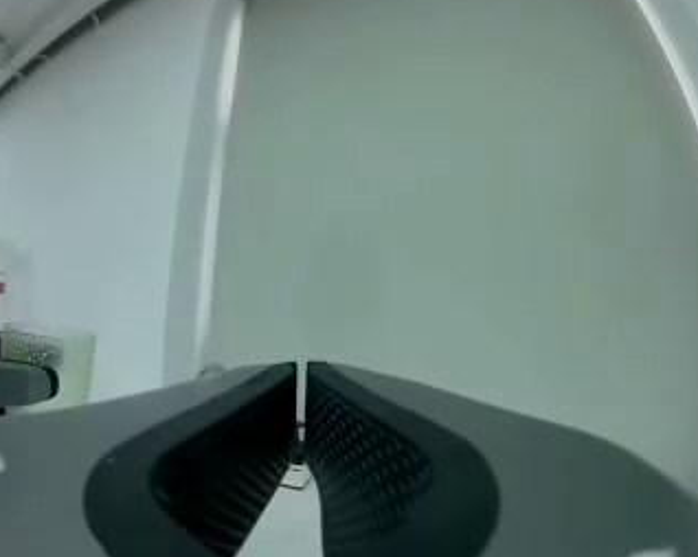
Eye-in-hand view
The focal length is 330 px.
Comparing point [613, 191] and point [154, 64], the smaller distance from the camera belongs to point [613, 191].
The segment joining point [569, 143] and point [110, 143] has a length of 181 centimeters.
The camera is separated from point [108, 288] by 112 centimeters.
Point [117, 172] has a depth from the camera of 116 centimeters.
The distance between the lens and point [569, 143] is 86 centimeters.
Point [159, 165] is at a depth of 109 centimeters.
